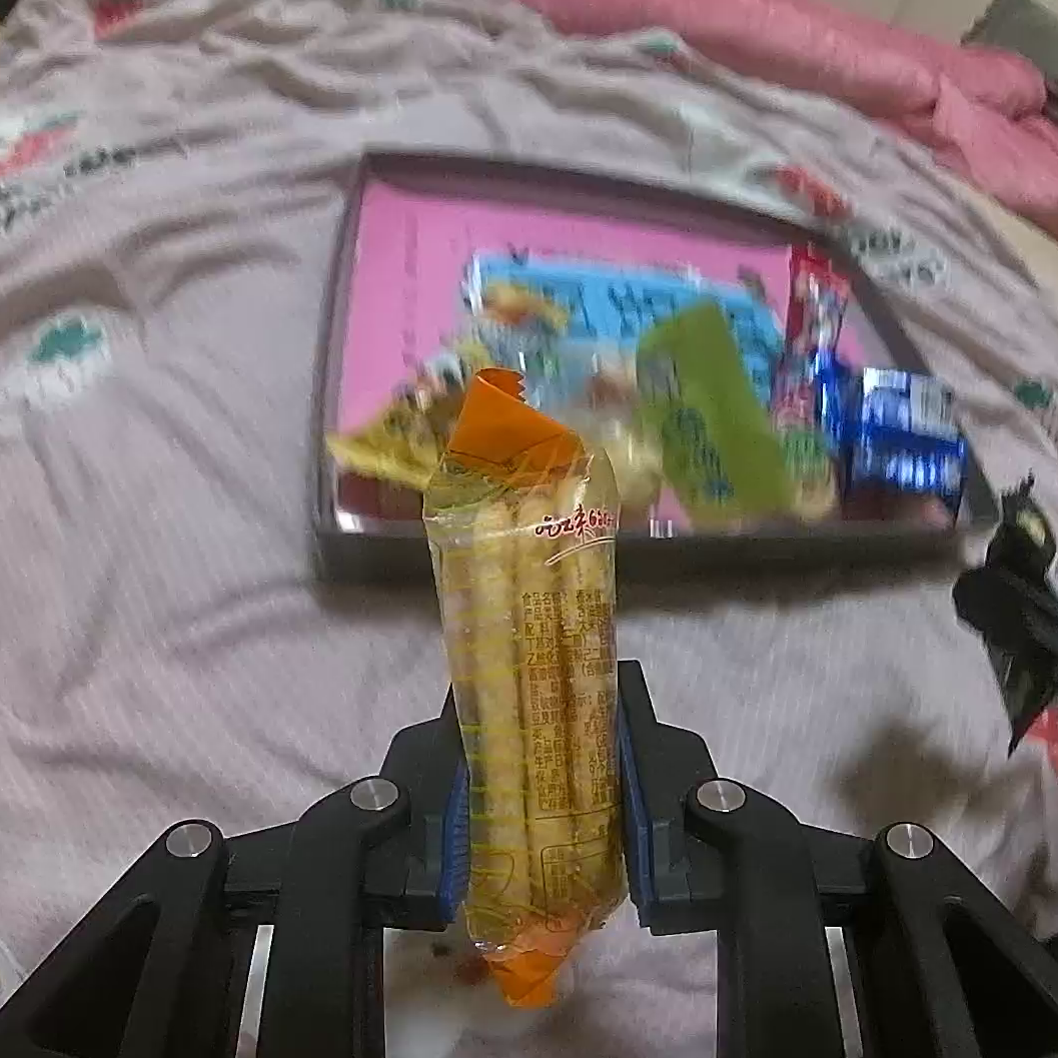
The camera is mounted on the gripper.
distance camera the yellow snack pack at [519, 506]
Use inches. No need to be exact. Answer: ~4 inches
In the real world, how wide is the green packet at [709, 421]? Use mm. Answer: ~35 millimeters
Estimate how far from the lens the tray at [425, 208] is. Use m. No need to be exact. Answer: ~0.29 meters
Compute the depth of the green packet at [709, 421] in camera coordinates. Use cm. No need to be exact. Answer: ~19 centimeters
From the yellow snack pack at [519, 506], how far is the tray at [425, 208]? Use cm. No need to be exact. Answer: ~25 centimeters
